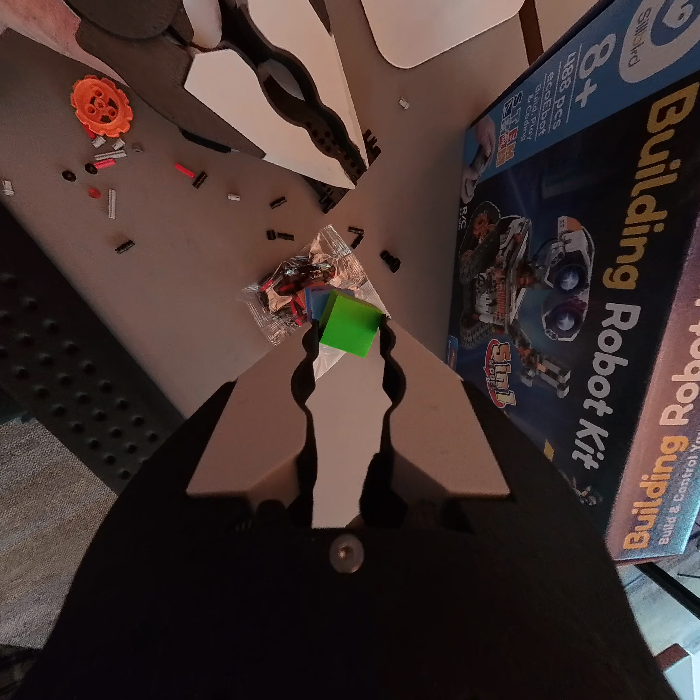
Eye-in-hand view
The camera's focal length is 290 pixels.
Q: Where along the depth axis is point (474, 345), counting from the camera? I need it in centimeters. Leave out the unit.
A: 30.4
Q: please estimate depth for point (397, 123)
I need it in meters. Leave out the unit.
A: 0.294
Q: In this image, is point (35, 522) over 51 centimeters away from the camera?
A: yes
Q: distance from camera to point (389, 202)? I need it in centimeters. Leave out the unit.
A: 31.2
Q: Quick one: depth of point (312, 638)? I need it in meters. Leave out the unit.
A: 0.041
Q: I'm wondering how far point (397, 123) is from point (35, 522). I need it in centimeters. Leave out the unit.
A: 155.3
